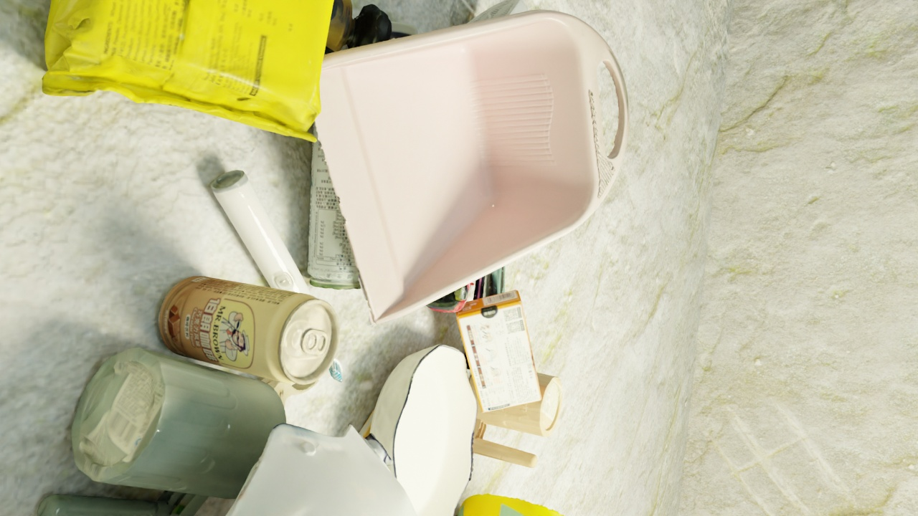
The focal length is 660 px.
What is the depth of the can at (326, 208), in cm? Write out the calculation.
Opposite edges: (313, 143), (342, 289)
Real size across the line of sight ~ 12.7 cm
Size in the image = sqrt((342 - 313)**2 + (289 - 143)**2) = 149 px
Depth = focal length * real size / size in the image = 660 * 12.7 / 149 = 56.3 cm
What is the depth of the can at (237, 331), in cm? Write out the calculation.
Opposite edges: (159, 310), (336, 347)
Real size across the line of sight ~ 12.0 cm
Size in the image = sqrt((336 - 159)**2 + (347 - 310)**2) = 181 px
Depth = focal length * real size / size in the image = 660 * 12.0 / 181 = 43.8 cm
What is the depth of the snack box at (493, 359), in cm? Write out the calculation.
Opposite edges: (486, 297), (512, 407)
Real size across the line of sight ~ 13.2 cm
Size in the image = sqrt((512 - 486)**2 + (407 - 297)**2) = 113 px
Depth = focal length * real size / size in the image = 660 * 13.2 / 113 = 77.1 cm
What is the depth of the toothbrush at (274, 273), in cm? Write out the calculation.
Opposite edges: (220, 173), (342, 376)
Real size across the line of sight ~ 19.3 cm
Size in the image = sqrt((342 - 220)**2 + (376 - 173)**2) = 237 px
Depth = focal length * real size / size in the image = 660 * 19.3 / 237 = 53.7 cm
